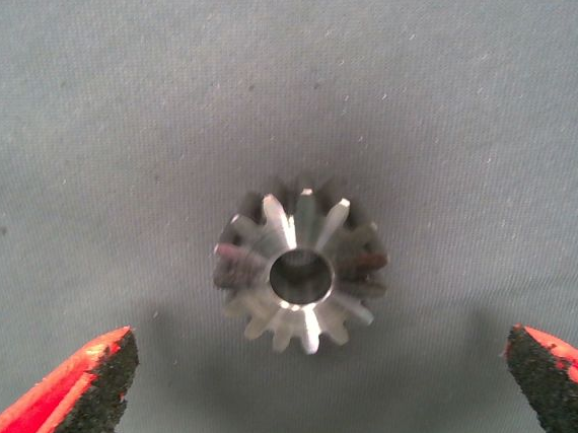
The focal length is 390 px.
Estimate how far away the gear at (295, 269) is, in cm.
9.6
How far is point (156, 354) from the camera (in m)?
0.129
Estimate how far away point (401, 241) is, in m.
0.115
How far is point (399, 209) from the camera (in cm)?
11.1
